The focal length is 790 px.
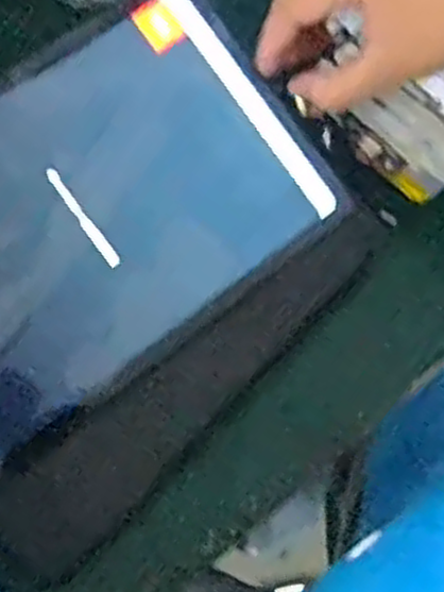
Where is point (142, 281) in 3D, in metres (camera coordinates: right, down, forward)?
(-0.038, -0.007, 0.380)

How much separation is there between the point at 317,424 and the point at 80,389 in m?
0.17

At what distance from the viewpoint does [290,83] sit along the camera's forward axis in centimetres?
41.7

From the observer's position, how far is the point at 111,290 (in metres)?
0.38

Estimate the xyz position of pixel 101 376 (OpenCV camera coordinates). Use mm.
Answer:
(-57, 38, 371)

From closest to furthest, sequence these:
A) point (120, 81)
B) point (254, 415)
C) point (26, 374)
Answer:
point (26, 374) → point (120, 81) → point (254, 415)

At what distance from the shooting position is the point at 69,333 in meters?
0.37

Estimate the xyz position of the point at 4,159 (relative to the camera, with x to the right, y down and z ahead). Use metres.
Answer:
(-0.101, -0.063, 0.365)

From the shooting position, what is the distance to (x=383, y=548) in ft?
1.00

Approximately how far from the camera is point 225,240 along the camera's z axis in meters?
0.40

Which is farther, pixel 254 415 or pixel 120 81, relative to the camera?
pixel 254 415

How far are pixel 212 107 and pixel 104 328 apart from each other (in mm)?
126

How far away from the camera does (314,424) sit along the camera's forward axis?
0.48 metres

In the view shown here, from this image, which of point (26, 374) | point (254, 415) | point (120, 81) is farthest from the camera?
point (254, 415)

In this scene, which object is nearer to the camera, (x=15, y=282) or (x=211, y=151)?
(x=15, y=282)

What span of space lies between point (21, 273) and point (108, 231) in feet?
0.15

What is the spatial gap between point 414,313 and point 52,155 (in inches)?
9.55

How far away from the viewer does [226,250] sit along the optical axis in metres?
0.39

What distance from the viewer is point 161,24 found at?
15.98 inches

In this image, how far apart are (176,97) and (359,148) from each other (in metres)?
0.12

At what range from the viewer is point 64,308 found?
14.47 inches

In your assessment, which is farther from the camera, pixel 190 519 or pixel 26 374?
pixel 190 519

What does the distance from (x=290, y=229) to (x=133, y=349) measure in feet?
0.33
